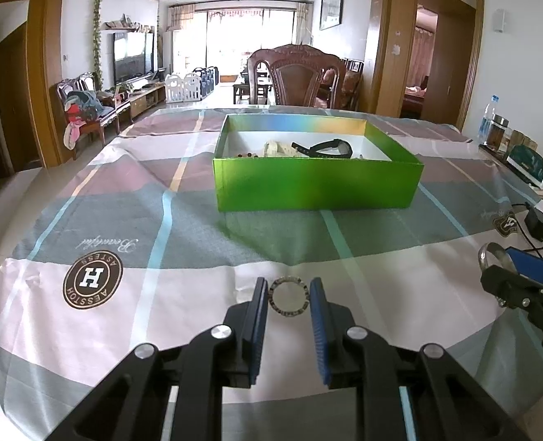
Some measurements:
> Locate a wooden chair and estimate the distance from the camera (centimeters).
298,79, 101.3cm
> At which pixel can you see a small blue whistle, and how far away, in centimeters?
No small blue whistle in this image.
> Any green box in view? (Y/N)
Y.
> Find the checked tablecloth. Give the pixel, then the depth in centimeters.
81,215, 29.9cm
